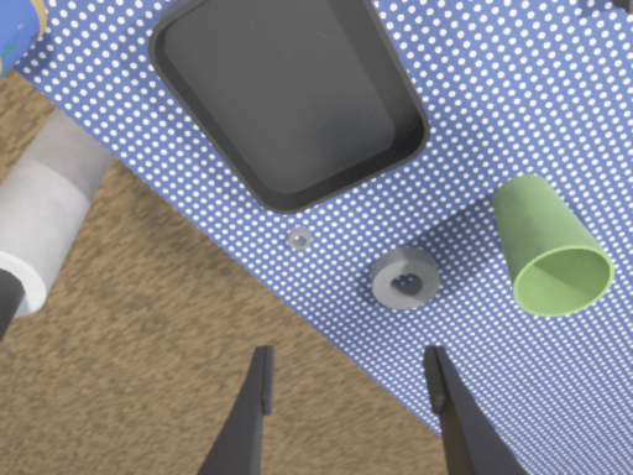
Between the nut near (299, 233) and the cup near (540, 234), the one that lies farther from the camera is the nut.
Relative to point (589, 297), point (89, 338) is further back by 49 in.
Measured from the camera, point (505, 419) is 29 in away.
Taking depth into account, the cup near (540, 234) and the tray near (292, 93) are 8 in apart.
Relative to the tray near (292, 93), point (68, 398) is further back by 56 in.
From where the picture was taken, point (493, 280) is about 23 in away.
